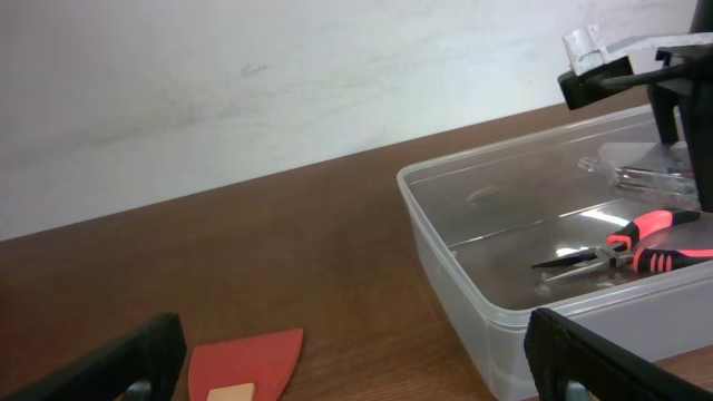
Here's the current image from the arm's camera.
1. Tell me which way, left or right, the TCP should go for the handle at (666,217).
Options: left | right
right
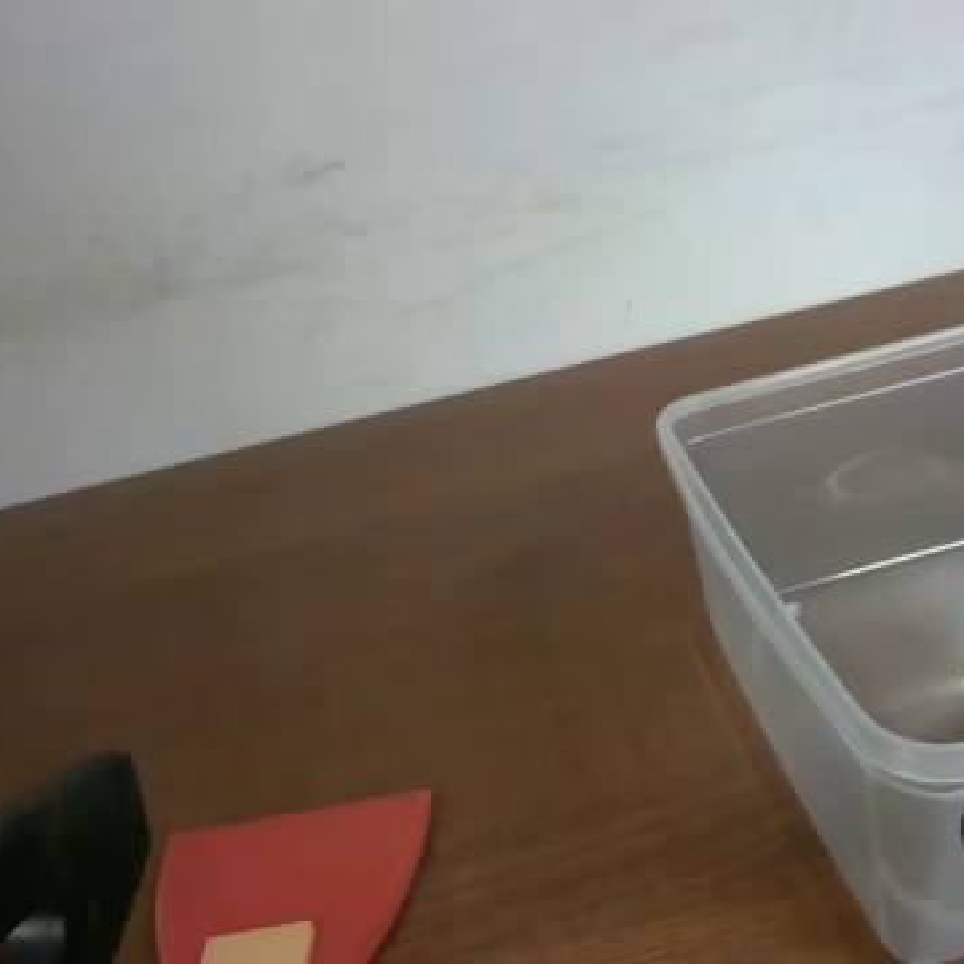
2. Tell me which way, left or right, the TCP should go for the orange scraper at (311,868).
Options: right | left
left
